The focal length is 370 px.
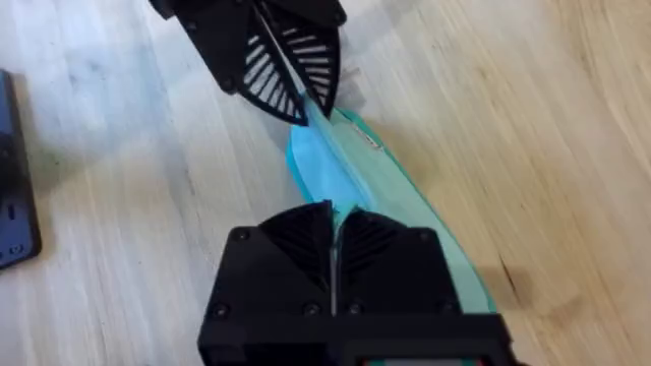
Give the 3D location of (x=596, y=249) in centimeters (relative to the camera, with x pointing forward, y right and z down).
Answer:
(29.7, 21.2, 5.8)

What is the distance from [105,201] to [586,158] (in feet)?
1.403

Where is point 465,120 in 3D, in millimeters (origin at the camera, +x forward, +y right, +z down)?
(329, 119, -50)

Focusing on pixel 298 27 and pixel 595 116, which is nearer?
pixel 298 27

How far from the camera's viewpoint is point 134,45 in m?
0.379

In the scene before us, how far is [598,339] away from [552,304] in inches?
1.54

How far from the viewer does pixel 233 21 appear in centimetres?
21.1

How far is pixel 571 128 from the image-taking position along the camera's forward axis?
319 mm

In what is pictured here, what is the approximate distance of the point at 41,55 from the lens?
38.7 cm

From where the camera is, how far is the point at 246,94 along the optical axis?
8.93 inches

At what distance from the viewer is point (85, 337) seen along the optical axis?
32.2 centimetres

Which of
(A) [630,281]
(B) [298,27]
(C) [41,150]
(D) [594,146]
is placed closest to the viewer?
(B) [298,27]

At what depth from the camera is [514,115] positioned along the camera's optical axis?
1.070 feet

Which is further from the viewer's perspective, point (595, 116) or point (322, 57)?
point (595, 116)

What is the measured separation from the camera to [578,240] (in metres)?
0.299

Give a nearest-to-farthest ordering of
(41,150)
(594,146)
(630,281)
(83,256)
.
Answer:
(630,281) < (594,146) < (83,256) < (41,150)

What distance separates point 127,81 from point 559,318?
440 mm

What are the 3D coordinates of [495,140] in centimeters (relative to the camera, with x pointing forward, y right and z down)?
(32.3, 14.3, -3.1)

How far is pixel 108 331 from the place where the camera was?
32.2 cm

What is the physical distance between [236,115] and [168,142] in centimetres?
7.0

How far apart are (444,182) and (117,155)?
0.997 ft

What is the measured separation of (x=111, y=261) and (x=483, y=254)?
323mm
